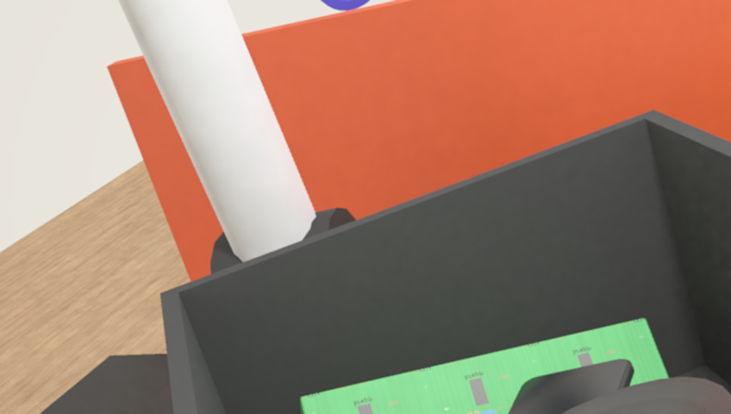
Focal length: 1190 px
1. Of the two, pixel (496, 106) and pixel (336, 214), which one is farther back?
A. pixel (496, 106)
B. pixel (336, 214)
A
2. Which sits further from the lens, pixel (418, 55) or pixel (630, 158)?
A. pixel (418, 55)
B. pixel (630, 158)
A
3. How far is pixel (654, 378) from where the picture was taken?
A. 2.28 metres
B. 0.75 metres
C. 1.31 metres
B
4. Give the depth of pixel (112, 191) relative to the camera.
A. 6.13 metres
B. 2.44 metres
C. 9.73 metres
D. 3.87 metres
A
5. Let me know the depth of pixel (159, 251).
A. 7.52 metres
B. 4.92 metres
B
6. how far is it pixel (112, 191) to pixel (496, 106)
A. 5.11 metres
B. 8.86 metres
A
